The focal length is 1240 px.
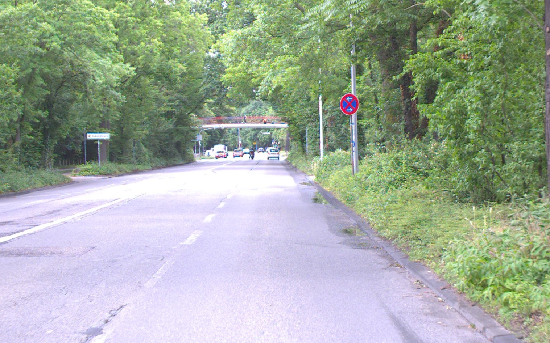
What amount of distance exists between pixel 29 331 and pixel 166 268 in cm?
530

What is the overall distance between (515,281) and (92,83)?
53.7 meters

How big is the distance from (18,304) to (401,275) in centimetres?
475

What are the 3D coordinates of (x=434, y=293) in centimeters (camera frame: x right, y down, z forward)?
(164, 125, 1280)

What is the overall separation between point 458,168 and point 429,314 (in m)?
10.2

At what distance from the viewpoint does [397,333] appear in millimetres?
10054

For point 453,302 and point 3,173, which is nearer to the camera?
point 453,302

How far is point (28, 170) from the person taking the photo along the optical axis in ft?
172

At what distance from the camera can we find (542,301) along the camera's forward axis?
9137 millimetres

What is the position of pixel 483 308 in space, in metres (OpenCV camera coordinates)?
(1.83, 1.20, 10.95)

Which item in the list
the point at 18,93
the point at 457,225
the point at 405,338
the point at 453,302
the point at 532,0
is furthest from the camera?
the point at 18,93

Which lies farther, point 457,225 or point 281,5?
point 281,5

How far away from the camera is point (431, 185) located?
80.4 feet

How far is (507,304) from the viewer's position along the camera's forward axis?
1007cm

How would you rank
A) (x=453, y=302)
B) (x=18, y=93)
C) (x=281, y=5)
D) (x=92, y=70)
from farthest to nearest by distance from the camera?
(x=92, y=70)
(x=18, y=93)
(x=281, y=5)
(x=453, y=302)

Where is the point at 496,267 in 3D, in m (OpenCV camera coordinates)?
(1.81, 0.78, 10.15)

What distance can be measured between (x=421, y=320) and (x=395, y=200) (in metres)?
10.6

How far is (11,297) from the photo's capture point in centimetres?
1251

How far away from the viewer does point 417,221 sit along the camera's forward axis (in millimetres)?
18305

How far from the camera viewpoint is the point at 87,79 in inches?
2447

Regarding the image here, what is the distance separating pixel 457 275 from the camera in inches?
513

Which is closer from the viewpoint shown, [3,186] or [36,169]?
[3,186]

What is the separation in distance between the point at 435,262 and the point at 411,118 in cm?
1931
